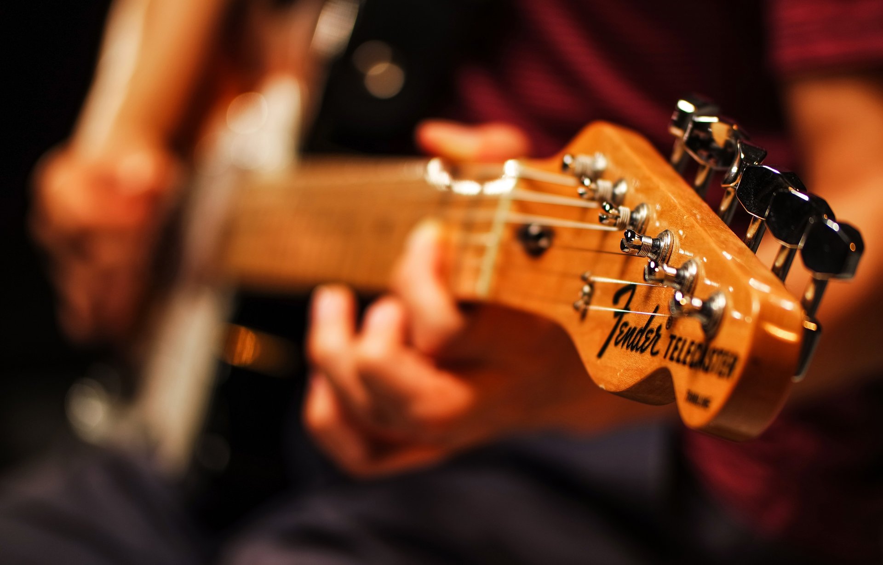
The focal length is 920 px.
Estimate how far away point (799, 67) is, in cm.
43.5
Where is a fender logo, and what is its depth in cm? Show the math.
Pixel: (673, 344)
Opposite edges: (614, 318), (732, 371)
Size in the image = sqrt((732 - 614)**2 + (371 - 318)**2) = 129 px
Real size ~ 4.2 cm
Distance = focal length * real size / size in the image = 920 * 4.2 / 129 = 30.0 cm
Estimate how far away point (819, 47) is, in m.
0.427
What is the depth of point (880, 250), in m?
0.420
